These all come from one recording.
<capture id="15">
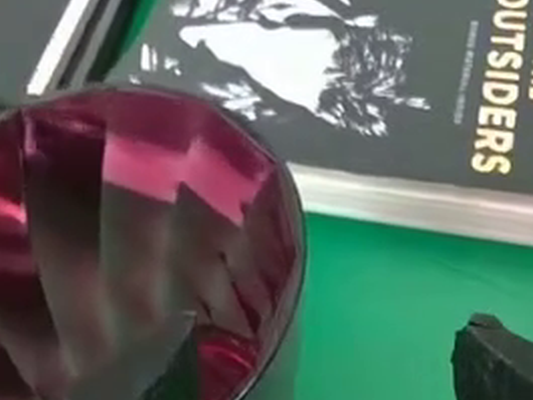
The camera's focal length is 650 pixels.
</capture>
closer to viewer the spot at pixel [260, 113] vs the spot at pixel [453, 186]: spot at pixel [453, 186]
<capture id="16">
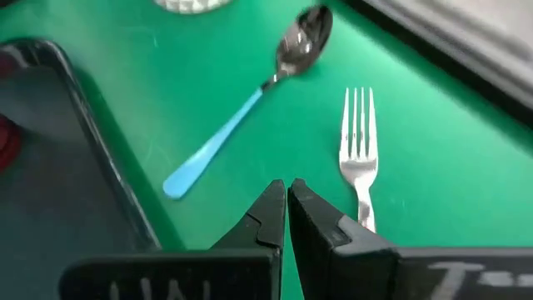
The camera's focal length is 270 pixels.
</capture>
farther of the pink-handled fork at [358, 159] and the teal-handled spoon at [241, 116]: teal-handled spoon
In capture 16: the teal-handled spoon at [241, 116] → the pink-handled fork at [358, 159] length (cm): 11.0
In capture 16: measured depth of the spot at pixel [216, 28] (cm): 31.9
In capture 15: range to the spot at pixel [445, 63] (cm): 27.4
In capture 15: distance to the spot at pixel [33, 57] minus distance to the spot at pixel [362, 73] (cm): 6.2
